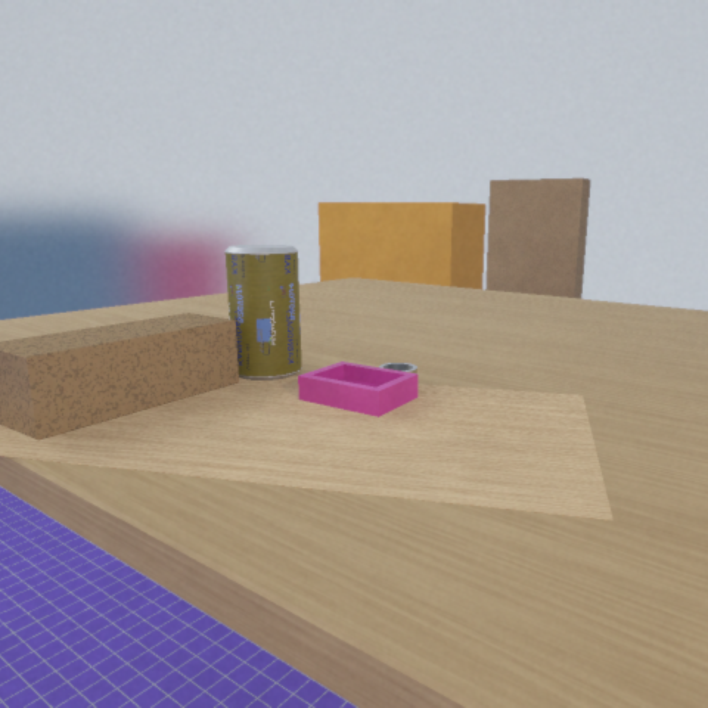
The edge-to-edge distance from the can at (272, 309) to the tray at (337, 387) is 0.051 metres.
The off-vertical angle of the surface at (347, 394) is 1°.
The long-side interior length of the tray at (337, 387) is 0.065 metres.
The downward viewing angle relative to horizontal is 13°.
